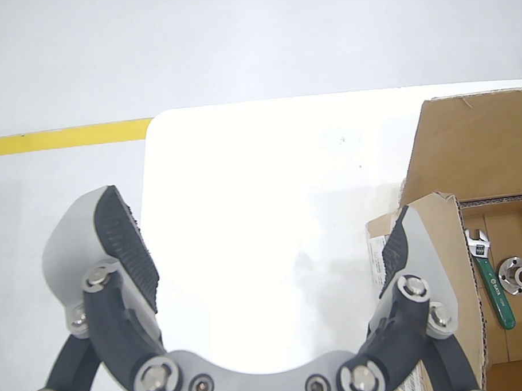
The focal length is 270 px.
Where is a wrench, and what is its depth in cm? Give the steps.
Pixel: (477, 246)
Opposite edges: (477, 238), (507, 329)
Span in pixels = √((507 - 477)² + (329 - 238)²) = 96 px
Real span ≈ 13.7 cm
Depth = focal length · real span / span in pixels = 270 · 13.7 / 96 = 38.5 cm
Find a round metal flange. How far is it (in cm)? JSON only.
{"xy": [515, 273], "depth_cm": 37.7}
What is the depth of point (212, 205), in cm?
48.0
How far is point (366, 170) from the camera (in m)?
0.46
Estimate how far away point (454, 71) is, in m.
1.13
